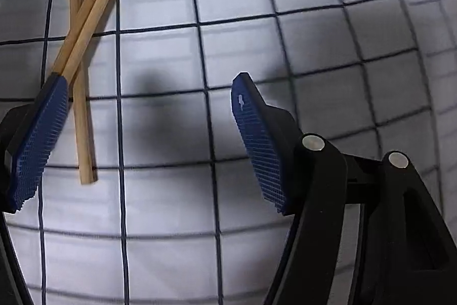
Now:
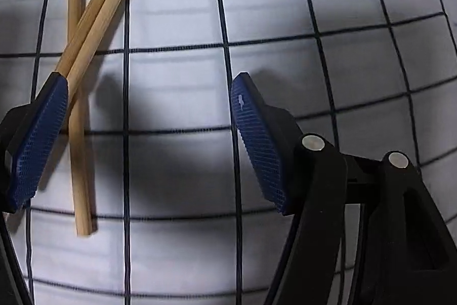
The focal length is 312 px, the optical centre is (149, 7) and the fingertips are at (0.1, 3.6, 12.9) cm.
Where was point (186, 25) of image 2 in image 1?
[166, 9]
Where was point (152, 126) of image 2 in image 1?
[141, 91]
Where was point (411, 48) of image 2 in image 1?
[364, 24]
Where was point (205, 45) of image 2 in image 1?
[182, 25]
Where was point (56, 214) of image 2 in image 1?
[64, 169]
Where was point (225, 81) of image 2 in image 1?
[198, 53]
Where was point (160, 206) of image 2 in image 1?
[149, 157]
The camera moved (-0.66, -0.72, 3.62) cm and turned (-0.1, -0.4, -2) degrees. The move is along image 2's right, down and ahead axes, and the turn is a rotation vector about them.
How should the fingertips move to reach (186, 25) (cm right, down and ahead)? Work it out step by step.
In image 1: (166, 9)
Lens distortion: small
Corrected for the turn = (166, 9) rotated by (0.1, 0.4, 2) degrees = (168, 9)
Disparity in x = 168 - 186 = -18 px
Pixels from centre = 168 - 149 = 19 px
Depth = (focal length * move right - pixels from centre * move ahead) / disparity = (312 * (-0.66) - 19 * 3.62) / (-18) = (-205.92 - 68.78) / (-18) = -274.7 / (-18) = 15.3 cm
Right of the camera = (x - centre x) * depth / focal length = (186 - 149) * 15.3 / 312 = 1.8 cm
Down from the camera = (y - centre y) * depth / focal length = (25 - 7) * 15.3 / 312 = 0.9 cm
Offset = (right, down, depth) - fingertips = (1.8, 0.9, 15.3) - (0.1, 3.6, 12.9) = (1.7, -2.7, 2.4) cm
Between the fingers? no
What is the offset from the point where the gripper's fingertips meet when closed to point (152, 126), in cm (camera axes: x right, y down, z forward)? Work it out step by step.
In image 1: (141, 91)
Lens distortion: too large to triangulate
Depth ~ 13.0 cm
Right of the camera ~ 0.1 cm
Down from the camera ~ 5.2 cm
Offset = (right, down, depth) - fingertips = (0.1, 5.2, 13.0) - (0.1, 3.6, 12.9) = (0.0, 1.6, 0.1) cm
Between the fingers? maybe
